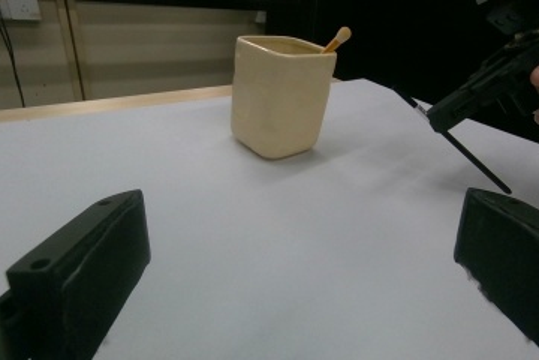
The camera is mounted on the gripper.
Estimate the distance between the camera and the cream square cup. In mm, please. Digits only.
291

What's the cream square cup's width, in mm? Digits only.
100

